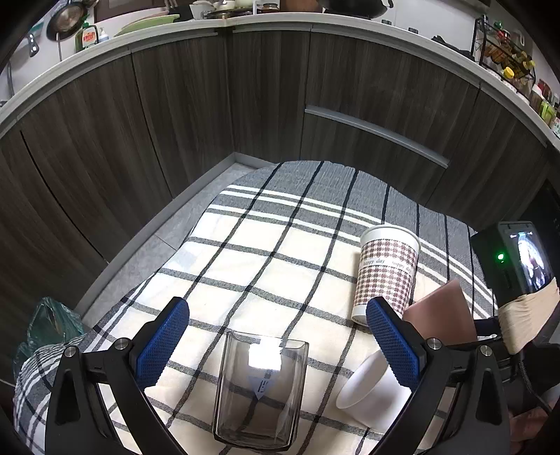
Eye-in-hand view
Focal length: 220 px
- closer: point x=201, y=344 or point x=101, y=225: Point x=201, y=344
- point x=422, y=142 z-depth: 57.7 centimetres
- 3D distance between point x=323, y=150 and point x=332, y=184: 58.2 centimetres
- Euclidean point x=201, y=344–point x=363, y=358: 16.4 centimetres
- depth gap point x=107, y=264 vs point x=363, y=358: 47.5 centimetres
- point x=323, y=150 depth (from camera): 83.8 centimetres
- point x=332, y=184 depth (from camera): 33.8 centimetres
